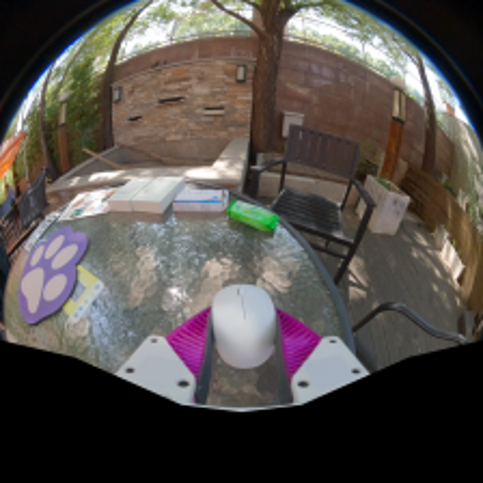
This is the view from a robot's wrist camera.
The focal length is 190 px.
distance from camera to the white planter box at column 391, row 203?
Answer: The depth is 142.3 cm.
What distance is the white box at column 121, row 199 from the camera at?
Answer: Maybe 33.8 cm.
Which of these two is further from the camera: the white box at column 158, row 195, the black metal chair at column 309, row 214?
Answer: My answer is the black metal chair.
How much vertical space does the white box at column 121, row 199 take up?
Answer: It stands 2.9 cm high.
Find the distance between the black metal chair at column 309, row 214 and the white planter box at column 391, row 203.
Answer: About 125.3 cm.
